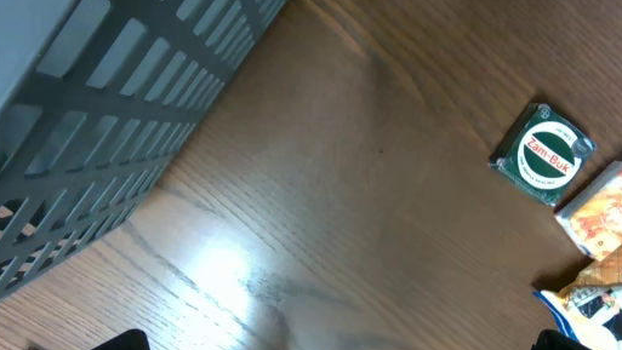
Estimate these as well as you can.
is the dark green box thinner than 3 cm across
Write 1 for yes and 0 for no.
0
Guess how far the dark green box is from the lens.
Around 32.7 cm.
